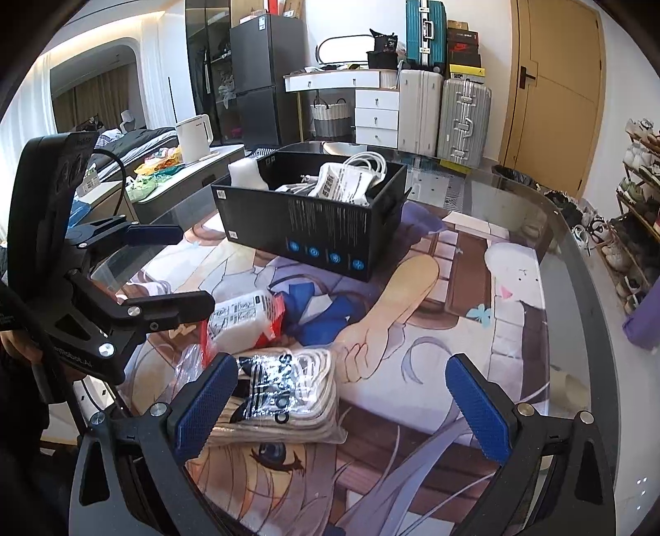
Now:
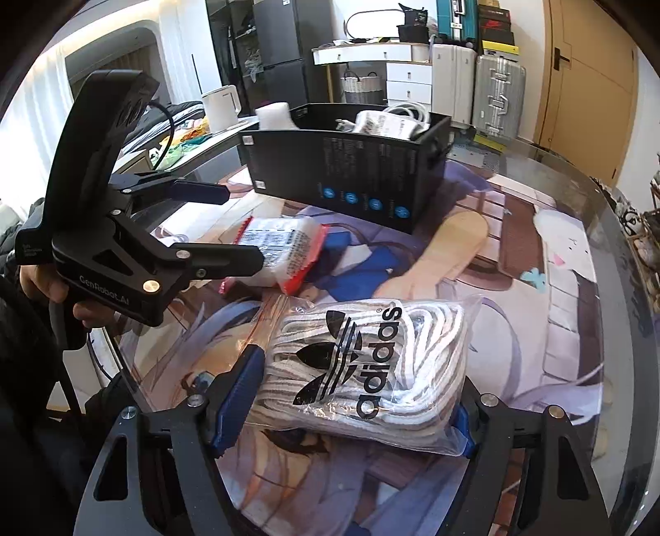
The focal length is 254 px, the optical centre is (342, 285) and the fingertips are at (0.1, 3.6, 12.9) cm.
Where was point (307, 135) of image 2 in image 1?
[274, 196]
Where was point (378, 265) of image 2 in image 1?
[338, 313]
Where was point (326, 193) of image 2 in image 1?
[292, 246]
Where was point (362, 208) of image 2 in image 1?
[324, 261]
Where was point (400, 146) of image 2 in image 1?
[354, 210]
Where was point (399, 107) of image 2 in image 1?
[359, 158]
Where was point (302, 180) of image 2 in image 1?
[270, 234]
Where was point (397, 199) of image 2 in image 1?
[353, 254]
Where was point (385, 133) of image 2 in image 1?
[344, 187]
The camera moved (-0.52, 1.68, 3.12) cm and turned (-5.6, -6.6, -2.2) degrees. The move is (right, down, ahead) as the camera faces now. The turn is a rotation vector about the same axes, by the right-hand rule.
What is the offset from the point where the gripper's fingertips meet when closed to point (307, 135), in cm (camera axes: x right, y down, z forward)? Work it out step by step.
Same point in image 1: (274, 196)
Lens distortion: too large to triangulate
Depth by eye ≈ 16.8 cm
Right of the camera ≈ -2.6 cm
Down from the camera ≈ -11.4 cm
From the fingertips = (right, down, depth) - fingertips = (-2.6, -11.4, 16.8) - (0.1, 3.6, 12.9) = (-2.7, -15.0, 3.9) cm
Would the fingertips close on that exact spot? no
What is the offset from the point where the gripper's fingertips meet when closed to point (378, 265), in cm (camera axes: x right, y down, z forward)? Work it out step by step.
Same point in image 1: (338, 313)
Lens distortion: small
Without the rotation = (338, 313) rotated by (5.6, 6.6, 2.2) degrees = (367, 289)
Shift in y = 289 - 265 = 24 px
Pixels from centre = 289 - 285 = 4 px
Depth = (focal length * move down - pixels from centre * move ahead) / shift = (254 * 1.68 - 4 * 3.12) / 24 = (426.72 - 12.48) / 24 = 414.24 / 24 = 17.3 cm
Right of the camera = (x - centre x) * depth / focal length = (378 - 342) * 17.3 / 254 = 2.5 cm
Down from the camera = (y - centre y) * depth / focal length = (265 - 285) * 17.3 / 254 = -1.4 cm
From the fingertips = (right, down, depth) - fingertips = (2.5, -1.4, 17.3) - (0.1, 3.6, 12.9) = (2.4, -5.0, 4.4) cm
Would the fingertips close on that exact spot? no
